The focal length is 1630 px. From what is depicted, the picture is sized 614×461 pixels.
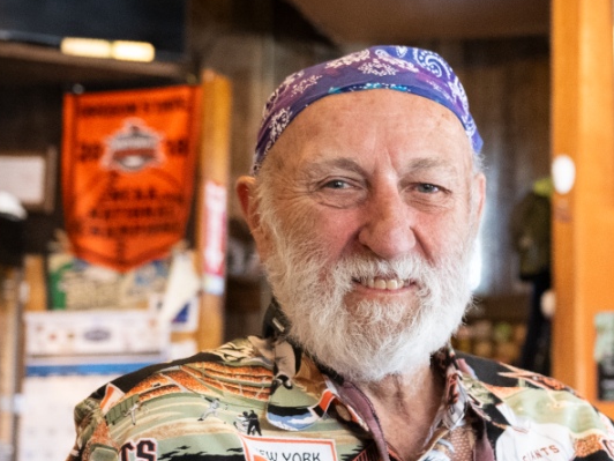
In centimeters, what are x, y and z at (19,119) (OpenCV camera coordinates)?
(-140, -55, 833)

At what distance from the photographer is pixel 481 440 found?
70.7 inches

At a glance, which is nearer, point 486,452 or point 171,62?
point 486,452

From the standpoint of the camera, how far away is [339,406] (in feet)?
5.76

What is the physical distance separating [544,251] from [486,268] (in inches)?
96.0

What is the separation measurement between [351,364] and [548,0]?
647 cm

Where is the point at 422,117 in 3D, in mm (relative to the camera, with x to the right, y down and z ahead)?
(128, -125, 1806)

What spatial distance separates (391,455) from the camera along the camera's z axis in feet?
5.78

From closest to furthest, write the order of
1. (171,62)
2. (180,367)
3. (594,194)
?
(180,367) → (594,194) → (171,62)

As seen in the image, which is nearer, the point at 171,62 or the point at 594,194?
the point at 594,194

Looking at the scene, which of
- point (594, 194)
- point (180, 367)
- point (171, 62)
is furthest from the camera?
point (171, 62)

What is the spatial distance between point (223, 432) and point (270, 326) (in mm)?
248

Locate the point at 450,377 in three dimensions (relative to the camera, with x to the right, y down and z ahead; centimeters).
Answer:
(16, 17, 185)

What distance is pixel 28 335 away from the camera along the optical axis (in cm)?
808

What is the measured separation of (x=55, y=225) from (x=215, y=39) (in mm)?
1189

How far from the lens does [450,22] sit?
27.9 ft

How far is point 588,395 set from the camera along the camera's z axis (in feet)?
18.2

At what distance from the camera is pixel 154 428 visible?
164 cm

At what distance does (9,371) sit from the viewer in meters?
8.01

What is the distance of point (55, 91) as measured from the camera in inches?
327

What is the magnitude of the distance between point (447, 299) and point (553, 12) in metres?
4.17

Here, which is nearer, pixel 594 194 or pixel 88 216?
pixel 594 194

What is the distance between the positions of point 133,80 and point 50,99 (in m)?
0.44
